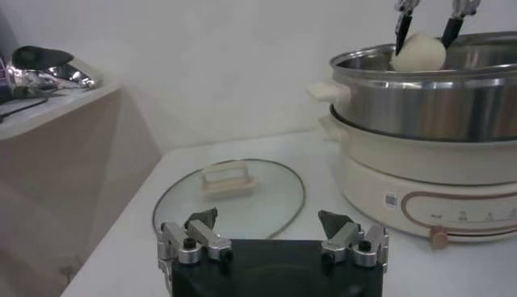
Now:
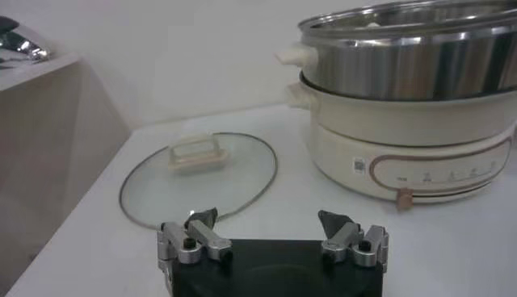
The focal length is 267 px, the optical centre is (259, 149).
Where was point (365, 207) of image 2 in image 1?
[396, 243]
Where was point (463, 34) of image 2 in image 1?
[497, 80]
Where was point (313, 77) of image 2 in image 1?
[344, 112]
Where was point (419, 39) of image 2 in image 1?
[451, 83]
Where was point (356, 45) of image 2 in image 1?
[387, 86]
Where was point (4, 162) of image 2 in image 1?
[48, 179]
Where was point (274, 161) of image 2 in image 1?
[302, 191]
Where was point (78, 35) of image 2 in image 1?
[122, 66]
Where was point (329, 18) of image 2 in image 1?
[359, 53]
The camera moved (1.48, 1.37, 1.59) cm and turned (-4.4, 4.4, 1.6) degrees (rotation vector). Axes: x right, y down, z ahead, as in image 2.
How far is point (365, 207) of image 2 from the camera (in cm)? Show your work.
In image 1: (396, 243)
Lens distortion: small
With the camera's turn undone = (396, 243) rotated by (4.4, -4.4, -1.6) degrees = (370, 214)
Shift in y = 214 - 207 = 7 px, too small to triangulate
Depth by eye ~ 35.3 cm
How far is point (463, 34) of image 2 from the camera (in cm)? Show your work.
In image 1: (497, 80)
Lens distortion: small
With the camera's turn undone = (497, 80) rotated by (4.4, -4.4, -1.6) degrees = (465, 57)
Shift in y = 57 - 34 = 23 px
Pixels from centre = 57 - 149 = -92 px
Depth = (focal length * move down - pixels from centre * move ahead) / shift = (267 * 1.37 - (-92) * 1.59) / 23 = (365.79 - (-146.28)) / 23 = 512.07 / 23 = 22.3 cm
